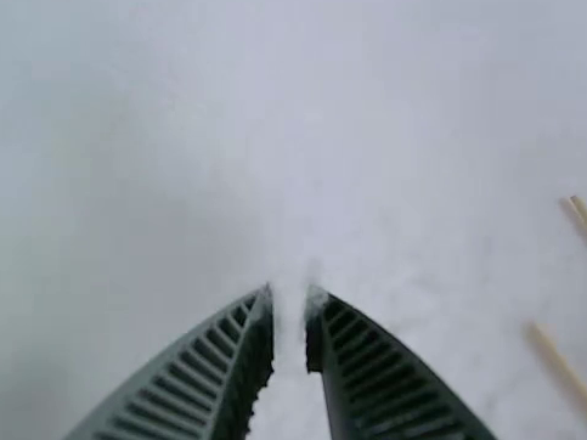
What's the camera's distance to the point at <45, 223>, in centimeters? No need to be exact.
About 23 cm.
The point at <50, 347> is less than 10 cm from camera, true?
No.
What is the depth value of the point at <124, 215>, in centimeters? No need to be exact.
About 24 cm.
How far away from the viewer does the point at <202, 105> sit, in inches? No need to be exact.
About 10 in.
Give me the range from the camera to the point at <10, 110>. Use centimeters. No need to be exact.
About 25 cm.
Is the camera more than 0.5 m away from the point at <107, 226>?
No.
